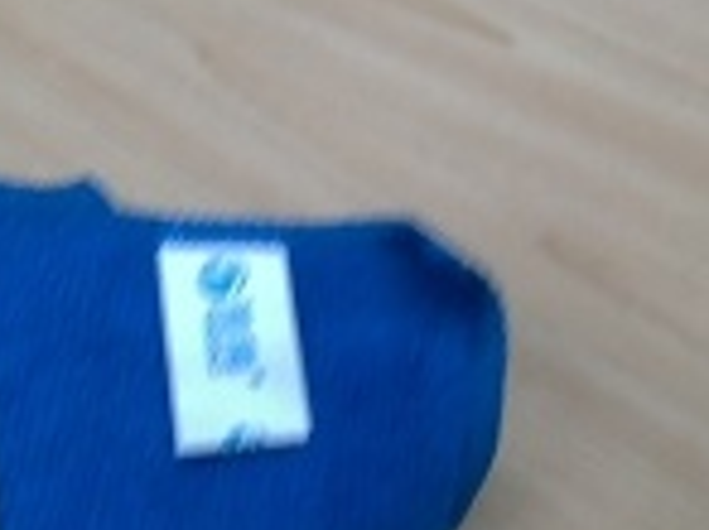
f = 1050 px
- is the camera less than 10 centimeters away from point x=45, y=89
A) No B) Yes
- A
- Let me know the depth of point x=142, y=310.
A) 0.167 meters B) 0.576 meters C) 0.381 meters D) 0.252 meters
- A
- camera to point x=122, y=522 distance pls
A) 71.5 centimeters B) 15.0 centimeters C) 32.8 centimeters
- B
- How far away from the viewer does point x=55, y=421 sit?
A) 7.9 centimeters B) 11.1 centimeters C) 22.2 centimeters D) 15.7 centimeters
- D
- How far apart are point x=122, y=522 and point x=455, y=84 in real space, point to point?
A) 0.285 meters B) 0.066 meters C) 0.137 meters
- C
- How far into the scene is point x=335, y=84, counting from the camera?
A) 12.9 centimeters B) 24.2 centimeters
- B
